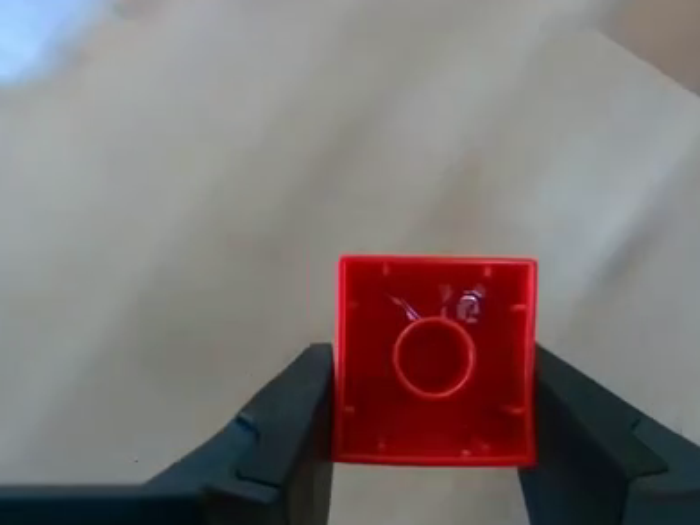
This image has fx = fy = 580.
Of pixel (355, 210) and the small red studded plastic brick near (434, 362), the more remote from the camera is pixel (355, 210).
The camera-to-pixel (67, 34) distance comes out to 15.7cm.
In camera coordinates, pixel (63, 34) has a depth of 15.7cm.
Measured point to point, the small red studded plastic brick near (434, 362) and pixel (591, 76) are 9.5cm apart.
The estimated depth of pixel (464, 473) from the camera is 13.6cm.
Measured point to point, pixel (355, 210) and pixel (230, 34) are 5.8cm apart.
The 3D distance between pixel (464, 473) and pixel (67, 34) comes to 15.2cm.
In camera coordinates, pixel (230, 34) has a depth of 15.4cm.
